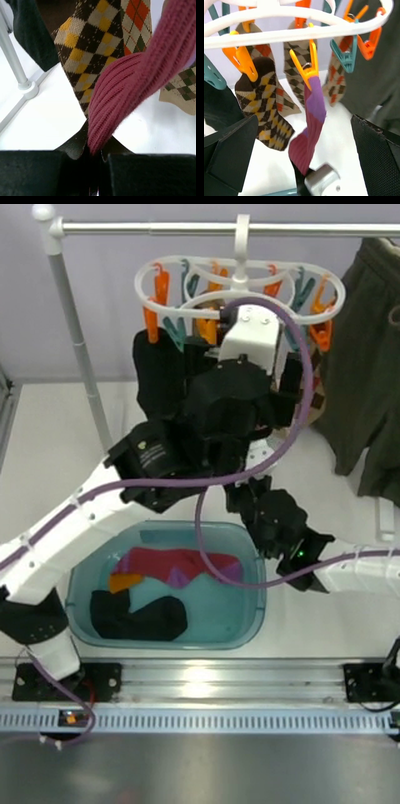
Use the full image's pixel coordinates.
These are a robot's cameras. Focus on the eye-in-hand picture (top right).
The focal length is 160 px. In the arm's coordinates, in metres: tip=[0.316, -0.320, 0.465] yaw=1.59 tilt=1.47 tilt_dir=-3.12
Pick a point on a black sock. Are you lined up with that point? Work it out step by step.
Black sock: at (205, 102)
Spot straight below the gripper: (303, 181)
Error right in the picture ≈ -0.155 m
Error up in the picture ≈ 0.067 m
Picture right, in the arm's axes = (cos(yaw), sin(yaw)) = (cos(1.59), sin(1.59)) = (-0.019, 1.000)
Picture up, in the arm's axes = (-sin(yaw), cos(yaw)) = (-1.000, -0.019)
Move = error right · picture right + error up · picture up = -0.155 · (-0.019, 1.000) + 0.067 · (-1.000, -0.019) = (-0.064, -0.156) m
Goal = tip + move = (0.316, -0.320) + (-0.064, -0.156) = (0.252, -0.476) m
Distance to move = √((-0.064)² + (-0.156)²) = 0.169 m
Lined up (within 0.02 m)? 0.169 ≥ 0.02, so no
